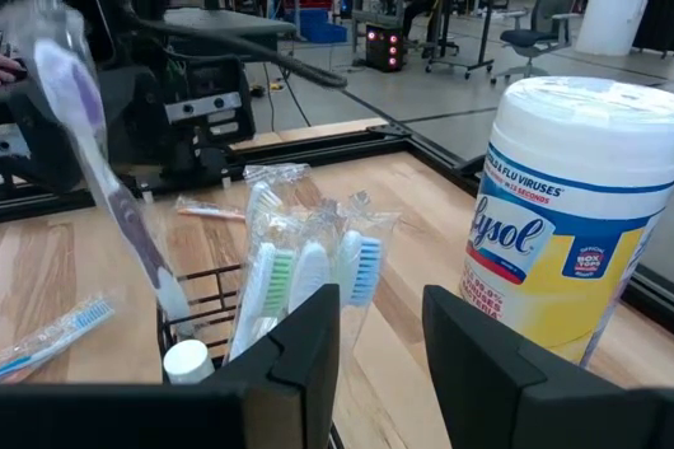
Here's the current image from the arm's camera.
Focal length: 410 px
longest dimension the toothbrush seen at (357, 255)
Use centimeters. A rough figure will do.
Estimated 3cm.
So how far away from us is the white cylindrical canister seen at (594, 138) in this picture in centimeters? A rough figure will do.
It's about 21cm away.
